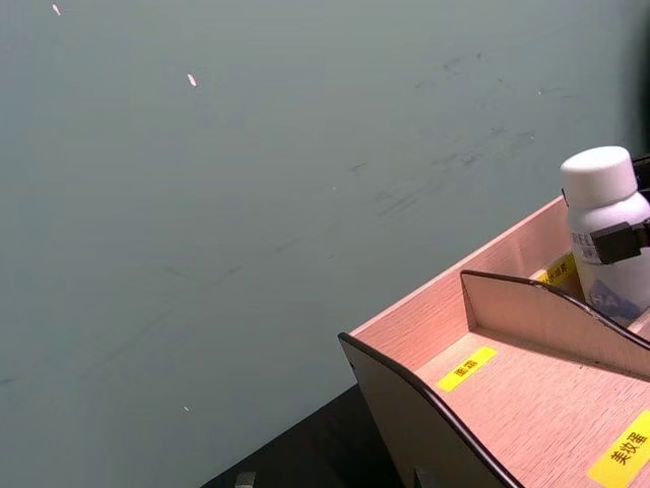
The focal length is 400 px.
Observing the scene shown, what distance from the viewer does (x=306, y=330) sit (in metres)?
0.426

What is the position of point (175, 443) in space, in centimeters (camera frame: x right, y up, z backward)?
(-15.2, -20.6, -39.7)

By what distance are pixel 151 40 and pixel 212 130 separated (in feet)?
0.284

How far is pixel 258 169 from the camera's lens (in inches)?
15.05

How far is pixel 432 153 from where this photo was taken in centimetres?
44.4

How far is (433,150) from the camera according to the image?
0.445 metres

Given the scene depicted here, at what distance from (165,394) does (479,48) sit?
1.620 ft

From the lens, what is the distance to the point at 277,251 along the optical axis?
0.402m

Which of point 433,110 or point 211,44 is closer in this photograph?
point 211,44

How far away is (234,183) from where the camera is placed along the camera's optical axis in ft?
1.235

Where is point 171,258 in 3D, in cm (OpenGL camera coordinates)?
(-14.3, -1.9, -36.8)

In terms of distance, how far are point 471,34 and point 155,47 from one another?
32.8 centimetres

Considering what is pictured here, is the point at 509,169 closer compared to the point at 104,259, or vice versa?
the point at 104,259

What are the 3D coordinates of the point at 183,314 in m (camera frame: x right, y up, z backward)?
(-0.136, -0.073, -0.379)

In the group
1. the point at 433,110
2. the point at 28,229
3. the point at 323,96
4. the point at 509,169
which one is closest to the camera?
the point at 28,229

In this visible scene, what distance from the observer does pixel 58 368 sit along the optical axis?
0.349 metres

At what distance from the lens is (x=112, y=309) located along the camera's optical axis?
0.357 m

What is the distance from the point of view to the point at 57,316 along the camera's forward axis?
0.342 metres

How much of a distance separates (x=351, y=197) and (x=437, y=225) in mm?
113

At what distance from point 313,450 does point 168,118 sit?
12.58 inches

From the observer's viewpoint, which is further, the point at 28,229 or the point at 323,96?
the point at 323,96

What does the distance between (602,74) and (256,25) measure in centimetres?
44.9

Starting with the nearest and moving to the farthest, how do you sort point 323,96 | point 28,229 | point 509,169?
1. point 28,229
2. point 323,96
3. point 509,169
